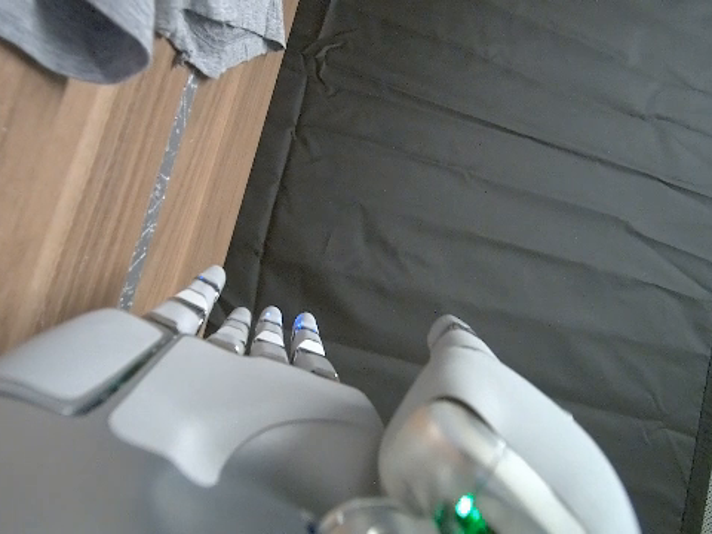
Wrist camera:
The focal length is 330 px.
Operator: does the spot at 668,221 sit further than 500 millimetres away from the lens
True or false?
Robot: True
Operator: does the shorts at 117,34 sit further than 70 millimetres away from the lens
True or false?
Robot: True
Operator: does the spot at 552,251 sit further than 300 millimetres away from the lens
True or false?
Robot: True
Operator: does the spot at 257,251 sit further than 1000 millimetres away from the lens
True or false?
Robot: False
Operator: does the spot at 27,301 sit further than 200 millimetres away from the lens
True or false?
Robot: False
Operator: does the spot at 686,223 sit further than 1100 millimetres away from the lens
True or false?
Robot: False
